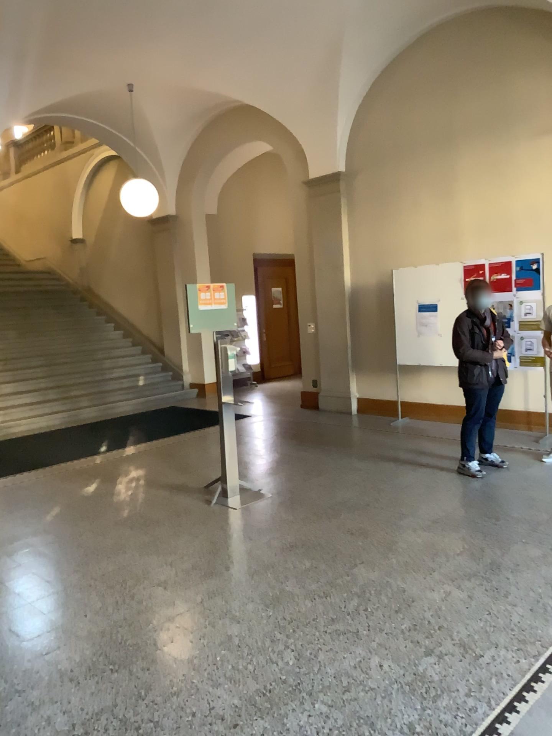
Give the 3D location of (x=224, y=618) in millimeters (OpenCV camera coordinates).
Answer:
(-260, 1327, 3158)

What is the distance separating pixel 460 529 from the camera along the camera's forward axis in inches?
162

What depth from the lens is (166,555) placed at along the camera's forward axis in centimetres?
400

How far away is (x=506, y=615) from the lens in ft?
9.91

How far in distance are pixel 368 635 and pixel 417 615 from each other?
12.2 inches

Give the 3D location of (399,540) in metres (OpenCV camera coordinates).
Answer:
(0.81, 1.18, 4.00)

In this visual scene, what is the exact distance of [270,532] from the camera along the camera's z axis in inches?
169

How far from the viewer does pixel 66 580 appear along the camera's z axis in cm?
370

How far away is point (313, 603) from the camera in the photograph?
3252 millimetres

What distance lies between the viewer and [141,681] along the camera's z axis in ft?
8.75

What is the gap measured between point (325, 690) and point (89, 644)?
119cm

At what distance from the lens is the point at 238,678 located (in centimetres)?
265

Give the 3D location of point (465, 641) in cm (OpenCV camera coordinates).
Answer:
(88, 129, 282)

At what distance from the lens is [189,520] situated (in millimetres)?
4609
